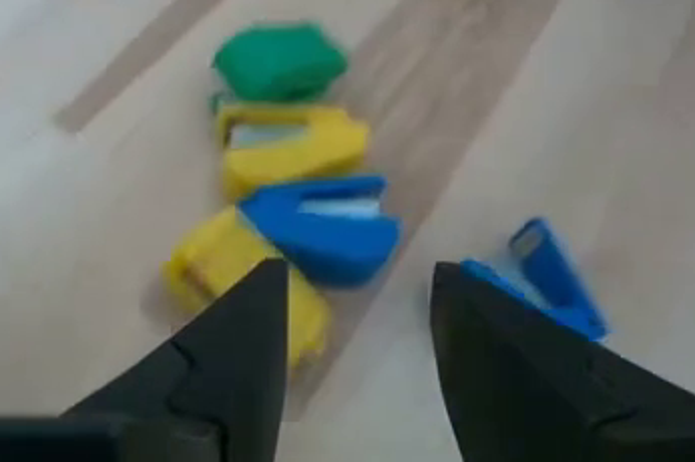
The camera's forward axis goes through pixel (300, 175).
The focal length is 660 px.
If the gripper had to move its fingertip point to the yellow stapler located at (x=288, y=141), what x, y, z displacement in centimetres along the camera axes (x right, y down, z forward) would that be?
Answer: (-1.4, -2.7, 5.7)
